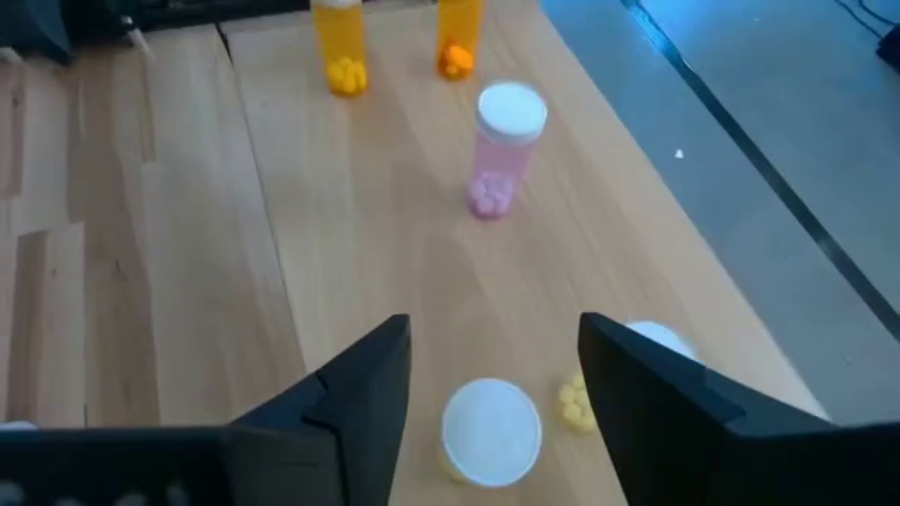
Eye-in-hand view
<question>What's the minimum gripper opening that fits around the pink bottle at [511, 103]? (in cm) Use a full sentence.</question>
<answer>A gripper closing on the pink bottle at [511, 103] needs an opening of about 2.2 centimetres.</answer>
